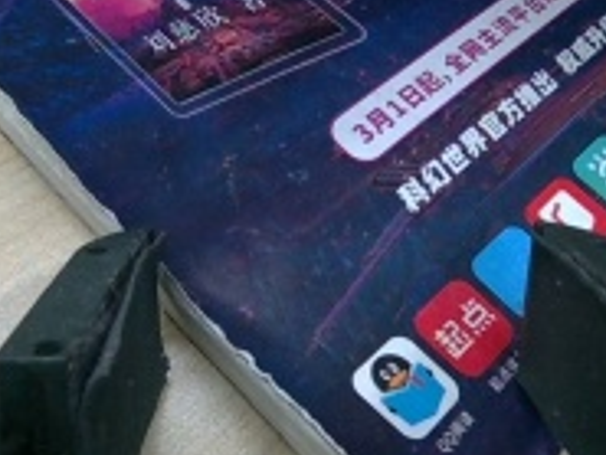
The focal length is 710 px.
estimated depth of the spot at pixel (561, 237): 90 mm.
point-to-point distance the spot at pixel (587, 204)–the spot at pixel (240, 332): 63 mm.
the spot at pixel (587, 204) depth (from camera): 122 mm.
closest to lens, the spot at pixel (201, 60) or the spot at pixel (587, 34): The spot at pixel (201, 60).
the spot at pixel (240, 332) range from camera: 104 mm.
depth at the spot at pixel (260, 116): 110 mm.
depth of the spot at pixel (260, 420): 108 mm.
